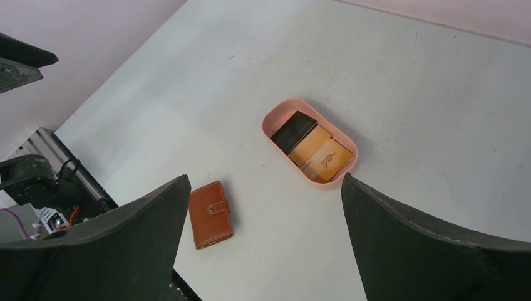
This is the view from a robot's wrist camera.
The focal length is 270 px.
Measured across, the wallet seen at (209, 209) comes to 7.4 centimeters.
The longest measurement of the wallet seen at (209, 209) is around 10.6 centimeters.
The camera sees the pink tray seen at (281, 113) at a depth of 54.3 centimeters.
